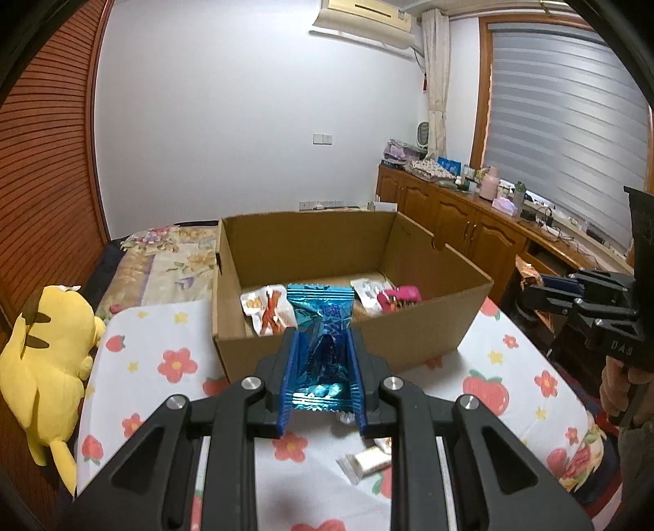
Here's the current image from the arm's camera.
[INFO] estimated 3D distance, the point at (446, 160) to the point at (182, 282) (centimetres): 204.4
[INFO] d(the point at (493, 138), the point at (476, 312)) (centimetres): 195.3
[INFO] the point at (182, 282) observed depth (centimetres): 81.4
